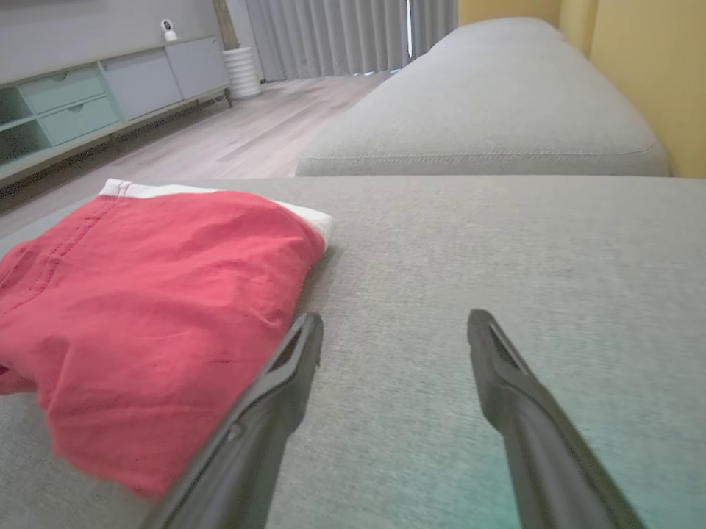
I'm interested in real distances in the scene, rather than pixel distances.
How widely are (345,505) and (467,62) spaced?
1.03m

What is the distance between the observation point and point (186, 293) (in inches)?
6.50

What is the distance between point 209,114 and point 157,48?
557 mm

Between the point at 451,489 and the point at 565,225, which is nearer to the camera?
the point at 451,489

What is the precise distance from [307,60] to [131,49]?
1.86m

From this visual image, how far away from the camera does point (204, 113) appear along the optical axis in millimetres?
3052

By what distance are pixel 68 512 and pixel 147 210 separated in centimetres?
15.6

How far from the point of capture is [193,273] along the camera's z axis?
0.18 m

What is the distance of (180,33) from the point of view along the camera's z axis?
2.92 m

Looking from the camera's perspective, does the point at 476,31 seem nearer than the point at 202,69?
Yes

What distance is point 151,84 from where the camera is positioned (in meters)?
2.40

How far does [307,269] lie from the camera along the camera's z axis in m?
0.21

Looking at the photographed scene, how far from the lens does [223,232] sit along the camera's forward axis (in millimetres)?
203

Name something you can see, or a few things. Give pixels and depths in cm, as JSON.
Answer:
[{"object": "low pale cabinet", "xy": [29, 118], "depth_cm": 184.2}, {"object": "garment", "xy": [140, 308], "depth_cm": 15.2}]

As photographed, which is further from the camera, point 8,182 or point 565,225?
point 8,182

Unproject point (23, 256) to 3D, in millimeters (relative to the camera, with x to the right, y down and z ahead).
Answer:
(-170, -4, 199)

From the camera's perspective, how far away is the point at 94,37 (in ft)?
7.76

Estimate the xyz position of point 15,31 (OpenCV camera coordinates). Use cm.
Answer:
(-172.2, -119.1, 199.4)
